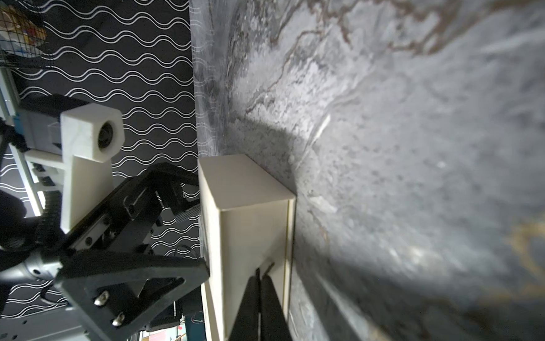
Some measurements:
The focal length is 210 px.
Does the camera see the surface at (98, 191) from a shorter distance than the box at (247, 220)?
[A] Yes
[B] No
[B]
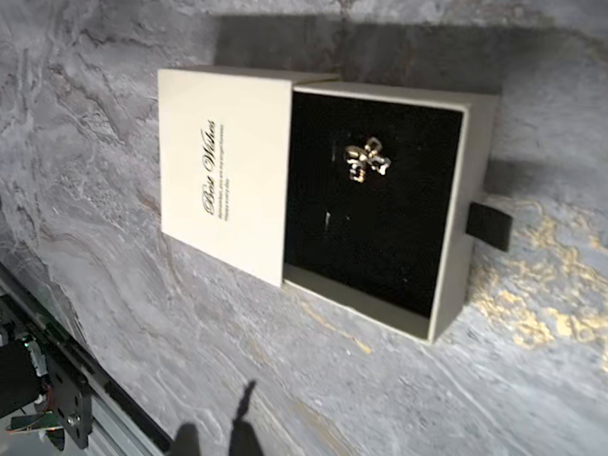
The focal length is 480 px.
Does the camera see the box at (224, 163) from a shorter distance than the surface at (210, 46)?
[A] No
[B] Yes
[B]
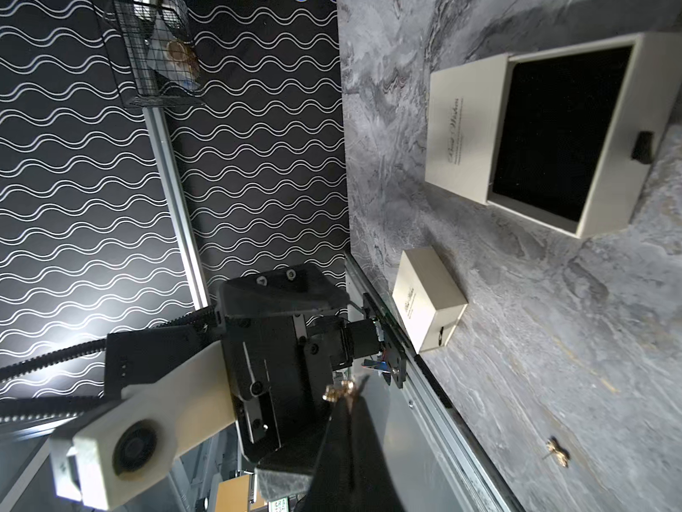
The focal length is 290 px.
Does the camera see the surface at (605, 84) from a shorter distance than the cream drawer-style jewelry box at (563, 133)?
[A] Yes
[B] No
[A]
